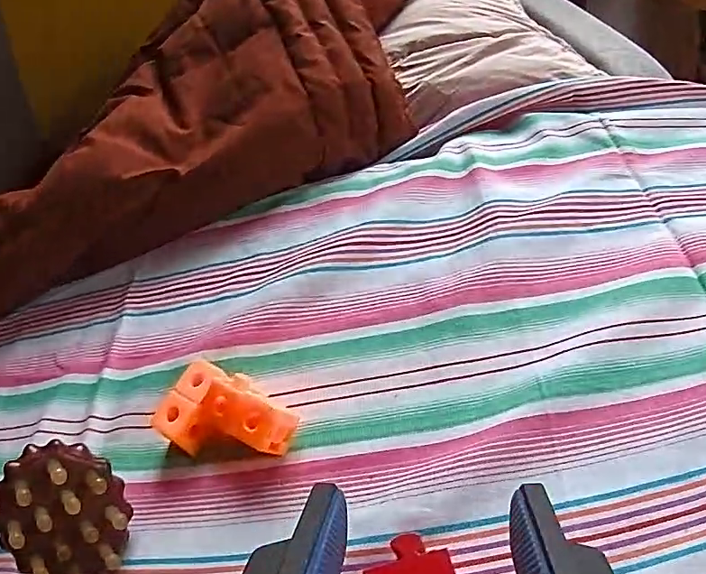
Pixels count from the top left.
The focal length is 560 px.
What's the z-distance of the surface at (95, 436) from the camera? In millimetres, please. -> about 254 millimetres
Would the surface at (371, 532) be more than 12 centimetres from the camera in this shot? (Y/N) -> Y
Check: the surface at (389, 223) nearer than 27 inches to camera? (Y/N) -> Y
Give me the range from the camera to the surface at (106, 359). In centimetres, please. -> about 29.1 centimetres
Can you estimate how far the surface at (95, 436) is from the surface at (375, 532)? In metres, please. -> about 0.155 metres
